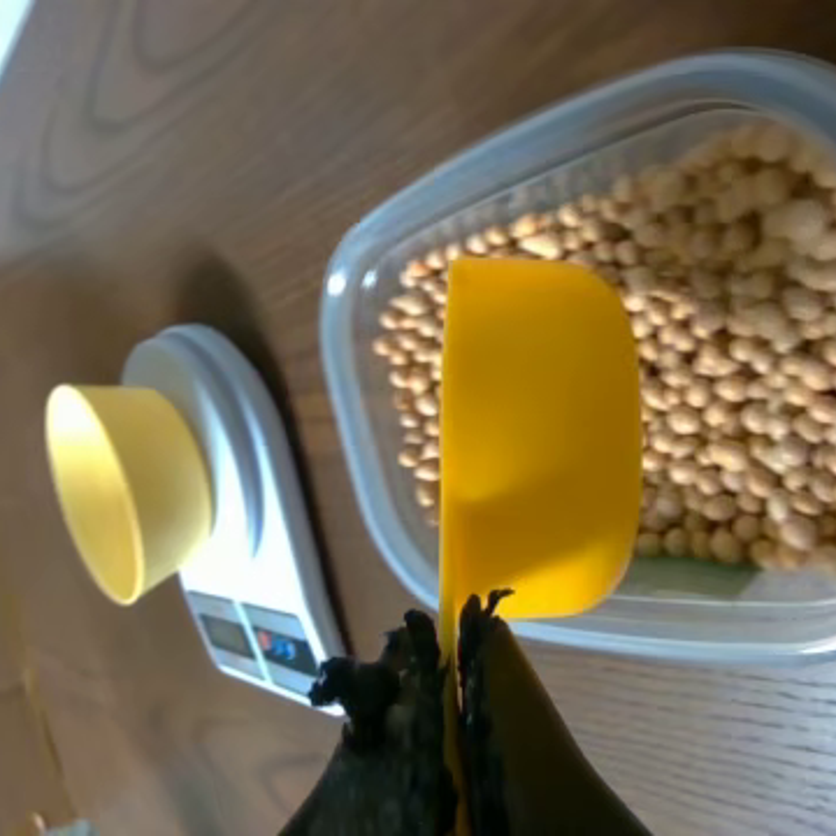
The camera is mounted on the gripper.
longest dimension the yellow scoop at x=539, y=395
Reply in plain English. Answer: The estimated length of the yellow scoop at x=539, y=395 is 5.6 centimetres.
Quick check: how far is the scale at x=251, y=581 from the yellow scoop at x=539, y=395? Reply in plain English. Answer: In the real scene, the scale at x=251, y=581 and the yellow scoop at x=539, y=395 are separated by 33.7 centimetres, point to point.
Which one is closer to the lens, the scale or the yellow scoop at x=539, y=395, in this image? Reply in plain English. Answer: Of the yellow scoop at x=539, y=395 and the scale, the one nearer the lens is the yellow scoop.
